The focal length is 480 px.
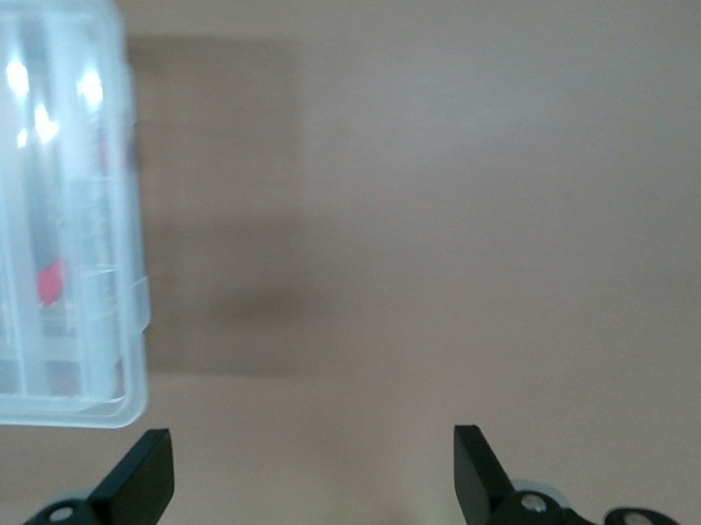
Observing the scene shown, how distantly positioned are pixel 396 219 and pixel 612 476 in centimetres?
47.1

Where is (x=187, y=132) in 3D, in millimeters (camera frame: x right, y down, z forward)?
(-195, -155, 566)

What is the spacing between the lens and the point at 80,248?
0.450 m

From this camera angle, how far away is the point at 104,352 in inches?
18.81

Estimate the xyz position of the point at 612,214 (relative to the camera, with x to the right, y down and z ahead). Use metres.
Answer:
(0.318, -0.059, 0.580)

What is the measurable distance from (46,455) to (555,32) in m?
0.855

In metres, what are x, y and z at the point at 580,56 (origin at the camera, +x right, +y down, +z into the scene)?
(0.261, -0.234, 0.540)

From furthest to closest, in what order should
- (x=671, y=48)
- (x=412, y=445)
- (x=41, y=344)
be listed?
(x=412, y=445), (x=671, y=48), (x=41, y=344)

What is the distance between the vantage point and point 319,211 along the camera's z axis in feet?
1.923

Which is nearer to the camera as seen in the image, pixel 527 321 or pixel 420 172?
pixel 420 172

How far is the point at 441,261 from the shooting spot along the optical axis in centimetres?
59.7

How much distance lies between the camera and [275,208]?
58.6 cm

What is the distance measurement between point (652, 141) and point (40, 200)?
2.181ft

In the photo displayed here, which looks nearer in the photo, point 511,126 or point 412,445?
point 511,126

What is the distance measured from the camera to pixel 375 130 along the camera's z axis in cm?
56.3

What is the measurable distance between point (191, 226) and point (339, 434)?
34.0 centimetres

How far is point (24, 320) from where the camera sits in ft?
1.572

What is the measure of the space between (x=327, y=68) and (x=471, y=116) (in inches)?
6.96

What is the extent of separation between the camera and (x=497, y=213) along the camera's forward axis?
1.911ft

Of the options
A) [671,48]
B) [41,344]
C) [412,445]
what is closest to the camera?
[41,344]

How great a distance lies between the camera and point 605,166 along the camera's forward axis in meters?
0.568

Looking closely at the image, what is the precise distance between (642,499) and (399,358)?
40.3cm

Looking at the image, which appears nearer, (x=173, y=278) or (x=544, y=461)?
(x=173, y=278)
